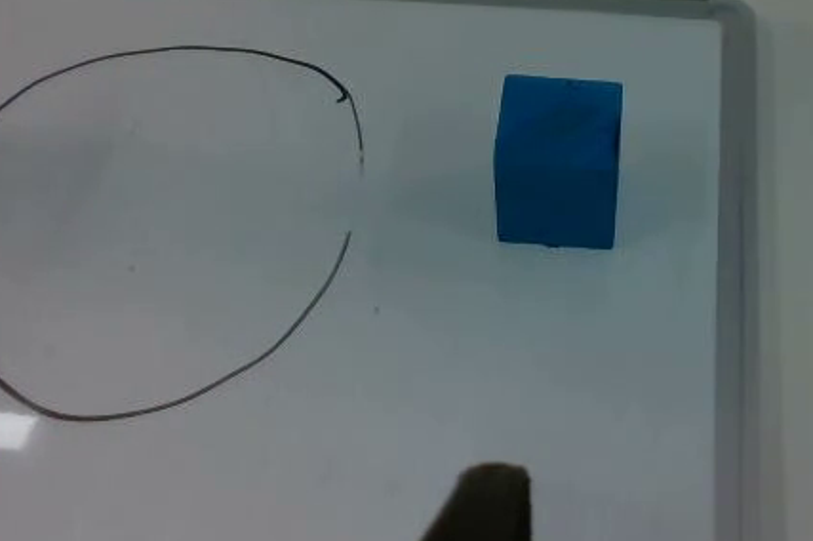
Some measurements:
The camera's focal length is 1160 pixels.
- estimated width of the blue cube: 47 mm.
